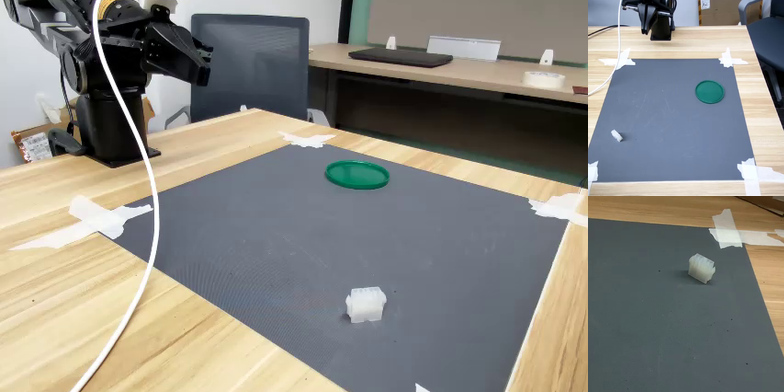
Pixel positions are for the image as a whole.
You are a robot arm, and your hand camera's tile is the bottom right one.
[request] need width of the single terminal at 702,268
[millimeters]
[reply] Best guess: 31mm.
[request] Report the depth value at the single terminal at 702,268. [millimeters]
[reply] 364mm.
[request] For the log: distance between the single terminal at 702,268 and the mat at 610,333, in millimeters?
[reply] Roughly 124mm.
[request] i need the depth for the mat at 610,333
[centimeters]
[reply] Its depth is about 31.1cm.
